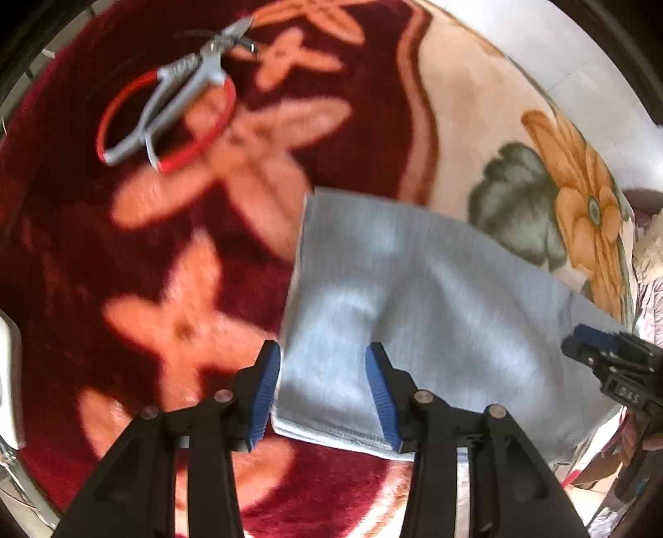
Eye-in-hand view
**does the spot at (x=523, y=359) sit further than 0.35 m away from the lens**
no

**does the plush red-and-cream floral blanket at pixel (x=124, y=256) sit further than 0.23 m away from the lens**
no

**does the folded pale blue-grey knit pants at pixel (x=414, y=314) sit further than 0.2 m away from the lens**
no

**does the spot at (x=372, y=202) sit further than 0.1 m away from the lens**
yes

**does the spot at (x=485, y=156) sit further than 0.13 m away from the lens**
yes

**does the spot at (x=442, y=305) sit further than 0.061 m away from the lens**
yes

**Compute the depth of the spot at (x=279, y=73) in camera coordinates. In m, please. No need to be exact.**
about 0.15 m

